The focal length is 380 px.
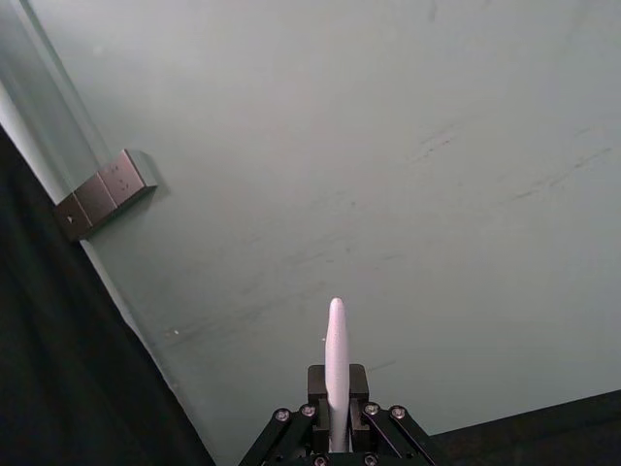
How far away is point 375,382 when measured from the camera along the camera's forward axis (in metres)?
0.735

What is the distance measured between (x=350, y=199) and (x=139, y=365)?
0.608 m

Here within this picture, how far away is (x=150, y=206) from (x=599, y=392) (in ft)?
2.940

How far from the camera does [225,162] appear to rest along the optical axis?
2.437 feet

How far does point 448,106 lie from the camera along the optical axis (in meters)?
0.601

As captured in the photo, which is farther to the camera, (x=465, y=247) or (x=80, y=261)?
(x=80, y=261)

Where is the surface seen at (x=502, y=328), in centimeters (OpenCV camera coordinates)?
(32.6, 16.1, 64.3)

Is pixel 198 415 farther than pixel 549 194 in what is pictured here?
Yes

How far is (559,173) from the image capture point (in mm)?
573

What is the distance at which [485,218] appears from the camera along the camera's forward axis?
61.8 cm

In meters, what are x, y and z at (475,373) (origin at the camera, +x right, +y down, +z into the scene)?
(0.294, 0.247, 0.672)

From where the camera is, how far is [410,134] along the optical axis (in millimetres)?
627

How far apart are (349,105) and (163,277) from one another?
54.1 centimetres

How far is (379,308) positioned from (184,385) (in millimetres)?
511

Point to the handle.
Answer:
[336, 351]

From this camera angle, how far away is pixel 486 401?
0.676m

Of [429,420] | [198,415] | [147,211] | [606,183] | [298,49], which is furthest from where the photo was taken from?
[198,415]

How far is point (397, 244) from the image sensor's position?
671 mm
